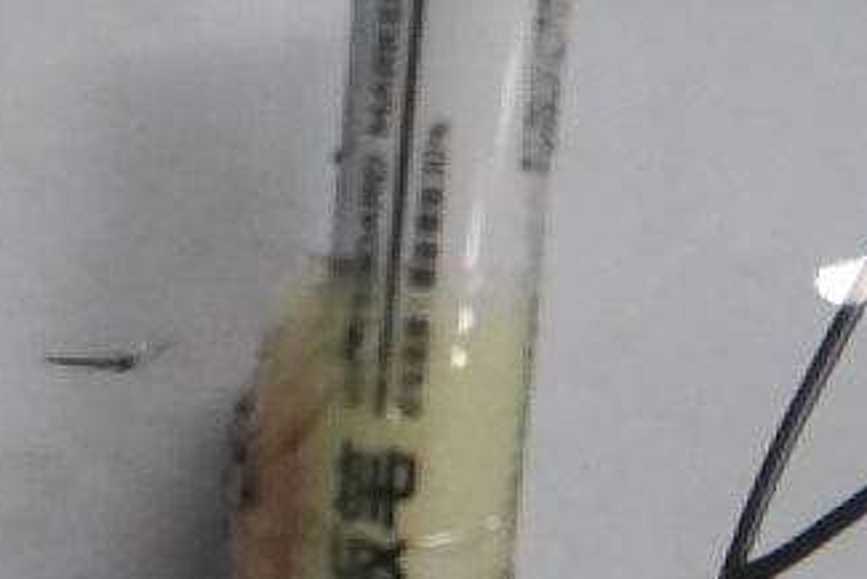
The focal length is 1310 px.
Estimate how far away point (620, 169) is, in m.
0.167
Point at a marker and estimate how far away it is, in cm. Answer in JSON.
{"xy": [377, 452], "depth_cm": 9.6}
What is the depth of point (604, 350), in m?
0.169
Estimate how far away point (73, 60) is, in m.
0.148
